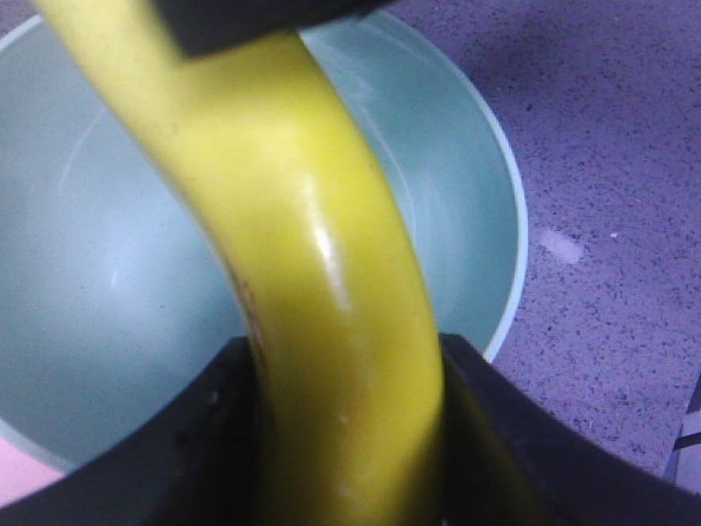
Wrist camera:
Input: How far away does the spot at pixel (515,103) sit from the point where this was shot?
Options: 7.2 inches | 14.0 inches
Output: 14.0 inches
Input: How far into the scene is the spot at pixel (616,435), counting from the camera?
Options: 5.9 inches | 3.1 inches | 11.1 inches | 1.6 inches
Output: 11.1 inches
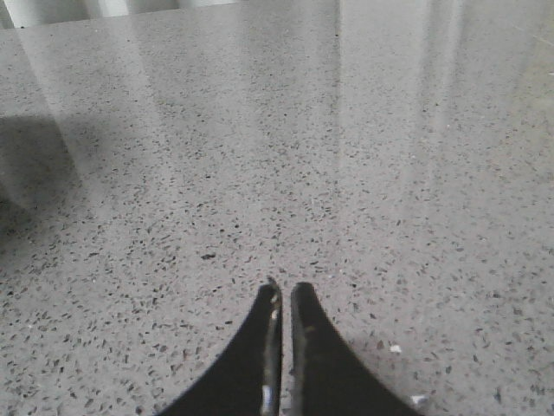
Input: How far away does the spot at pixel (24,150) sit from the point where this was shot?
Options: 117.0 inches | 24.7 inches | 11.4 inches | 53.8 inches
Output: 11.4 inches
Input: How far into the scene is the spot at pixel (352,333), counting from the camera?
Options: 11.5 inches | 6.1 inches
Output: 6.1 inches
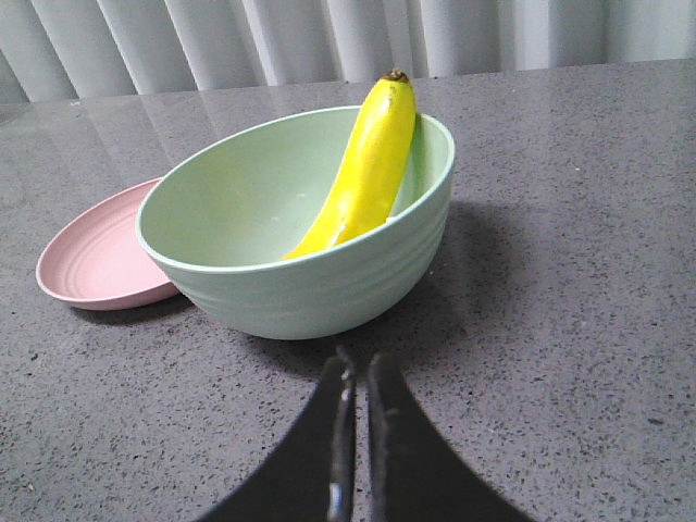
Input: How far away does the spot at pixel (106,347) sit from the point where this was shot?
Options: 15.1 inches | 9.2 inches
Output: 15.1 inches
Input: How far into the scene is the spot at pixel (563,91), counting from the camera?
Options: 15.6 inches | 10.7 inches | 22.9 inches
Output: 22.9 inches
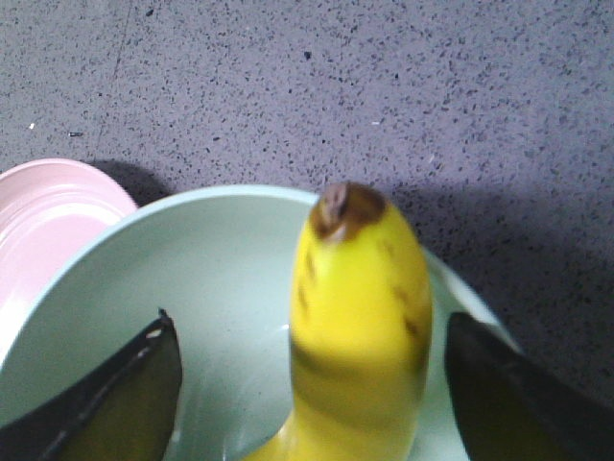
Input: How far away does the spot at pixel (354,356) sit from the point where this was shot?
Options: 6.1 inches | 4.2 inches
Output: 4.2 inches
Input: How far into the scene is the spot at pixel (361,378), counting from the camera?
Options: 8.9 inches | 4.3 inches
Output: 4.3 inches
